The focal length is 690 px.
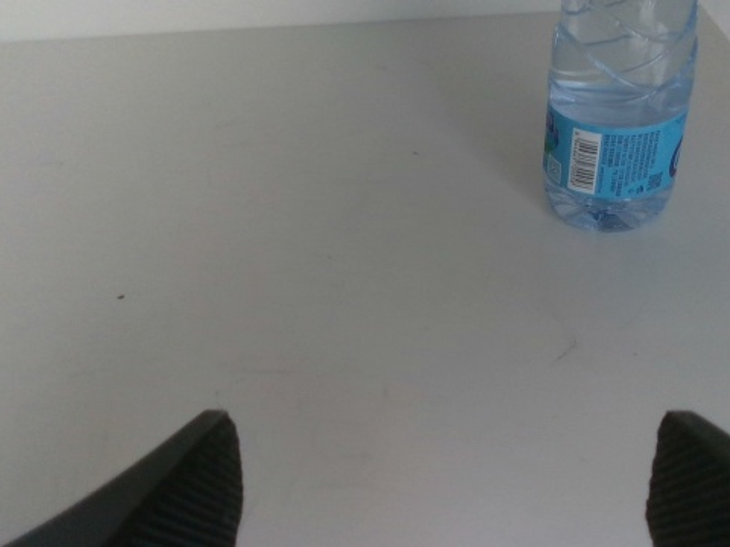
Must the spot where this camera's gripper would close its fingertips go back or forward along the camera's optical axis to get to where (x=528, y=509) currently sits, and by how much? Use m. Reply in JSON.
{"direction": "forward", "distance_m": 0.114}

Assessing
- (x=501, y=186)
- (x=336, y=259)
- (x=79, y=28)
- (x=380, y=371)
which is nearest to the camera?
(x=380, y=371)

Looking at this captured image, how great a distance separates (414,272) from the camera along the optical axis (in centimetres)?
33.6

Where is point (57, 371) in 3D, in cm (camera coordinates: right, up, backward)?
(-13.4, -4.3, -30.8)

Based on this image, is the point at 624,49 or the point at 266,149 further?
the point at 266,149

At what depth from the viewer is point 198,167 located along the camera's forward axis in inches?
17.02

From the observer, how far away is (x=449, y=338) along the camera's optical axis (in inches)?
11.79

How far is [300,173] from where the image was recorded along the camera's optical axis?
1.368 feet

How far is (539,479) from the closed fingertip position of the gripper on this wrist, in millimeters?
137

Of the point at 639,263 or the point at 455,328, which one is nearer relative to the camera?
the point at 455,328

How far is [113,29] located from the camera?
1.995 feet

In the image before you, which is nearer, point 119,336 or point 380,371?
point 380,371

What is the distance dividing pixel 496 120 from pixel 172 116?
22.5 centimetres

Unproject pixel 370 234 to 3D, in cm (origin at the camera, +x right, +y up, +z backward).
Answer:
(0.3, 2.1, -36.3)

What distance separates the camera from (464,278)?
0.329 metres

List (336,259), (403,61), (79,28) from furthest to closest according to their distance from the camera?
(79,28) → (403,61) → (336,259)

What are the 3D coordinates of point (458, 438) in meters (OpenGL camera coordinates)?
(0.035, -0.062, -0.258)

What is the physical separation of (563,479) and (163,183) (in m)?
0.294

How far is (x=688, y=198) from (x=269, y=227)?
0.742 ft

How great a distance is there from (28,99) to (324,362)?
0.375 metres

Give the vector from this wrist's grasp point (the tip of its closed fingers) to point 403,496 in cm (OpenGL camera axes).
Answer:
(0.0, -4.6, -12.4)

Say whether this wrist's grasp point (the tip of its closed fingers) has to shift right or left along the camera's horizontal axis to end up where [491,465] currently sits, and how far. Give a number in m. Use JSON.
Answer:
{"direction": "right", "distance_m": 0.033}

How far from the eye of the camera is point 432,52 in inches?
21.15

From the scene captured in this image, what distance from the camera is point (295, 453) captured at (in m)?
0.262

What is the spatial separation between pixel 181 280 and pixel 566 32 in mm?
219

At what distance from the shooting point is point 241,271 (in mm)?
351

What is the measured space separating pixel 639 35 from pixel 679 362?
138 millimetres
